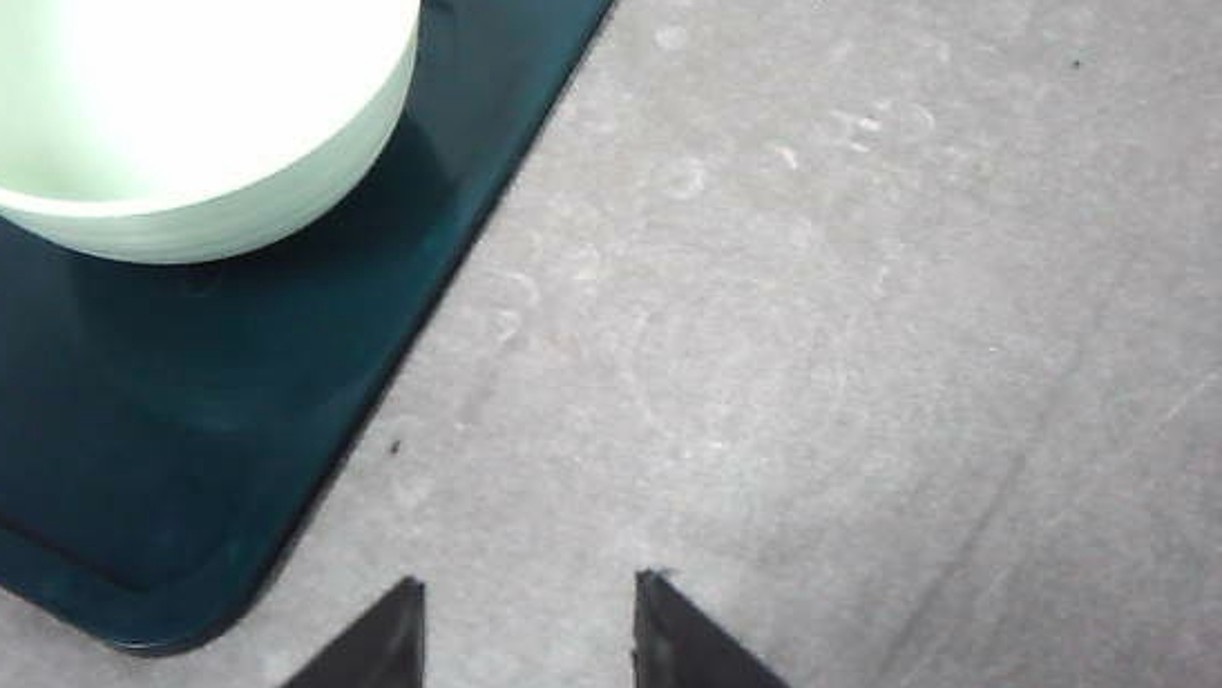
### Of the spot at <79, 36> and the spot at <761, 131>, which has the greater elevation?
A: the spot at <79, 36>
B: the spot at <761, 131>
A

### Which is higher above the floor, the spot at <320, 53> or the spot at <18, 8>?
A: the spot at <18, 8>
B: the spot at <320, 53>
A

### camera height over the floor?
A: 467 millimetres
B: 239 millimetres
B

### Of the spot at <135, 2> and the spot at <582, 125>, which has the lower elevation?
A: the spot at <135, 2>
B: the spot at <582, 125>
B

